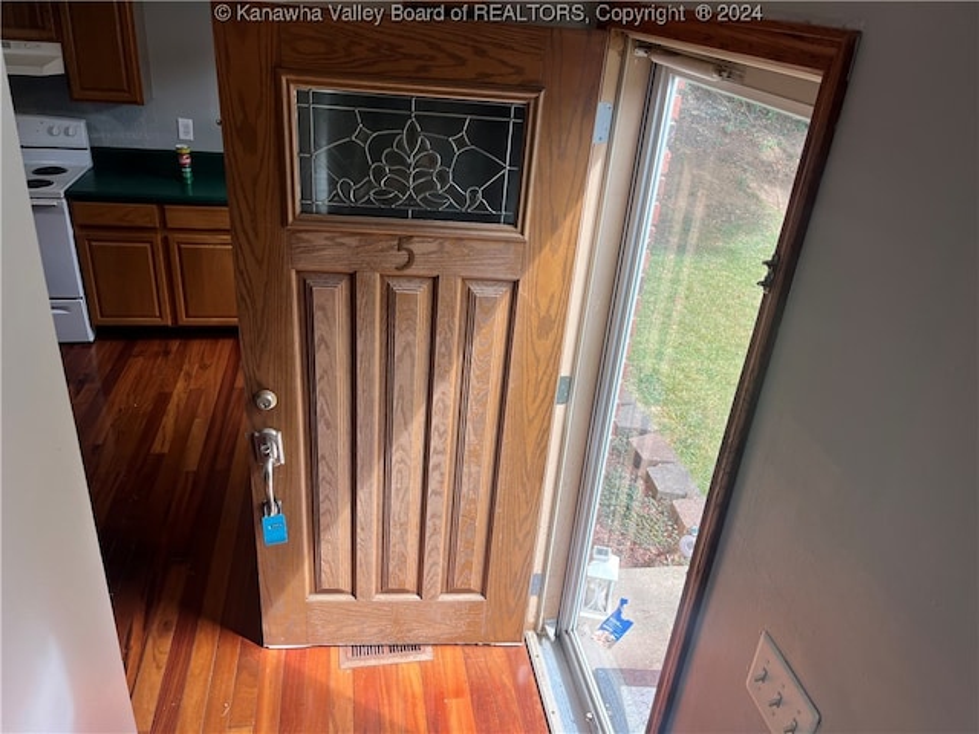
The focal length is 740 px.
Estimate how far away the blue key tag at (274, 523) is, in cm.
206.8
